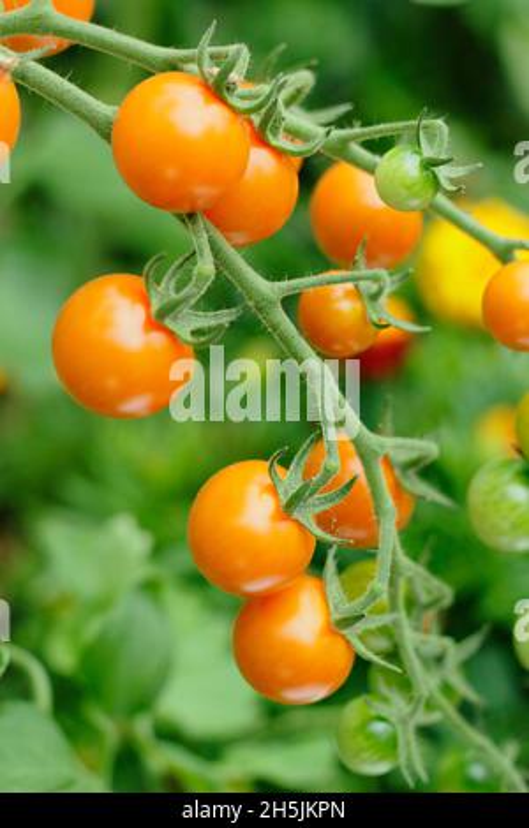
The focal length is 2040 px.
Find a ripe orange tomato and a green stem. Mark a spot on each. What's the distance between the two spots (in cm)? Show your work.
Ripe orange tomato: pixel (115, 349), depth ≈ 36.1 cm
Green stem: pixel (328, 280), depth ≈ 35.9 cm
Offset in the image plane ≈ 4.0 cm
Depth offset = 36.1 − 35.9 = 0.2 cm
Distance = √(offset in the image plane² + depth offset²) = √(4.0² + 0.2²) = 4.0 cm
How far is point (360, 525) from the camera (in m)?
0.388
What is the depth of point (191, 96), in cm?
35.2
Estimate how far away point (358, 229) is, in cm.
40.8
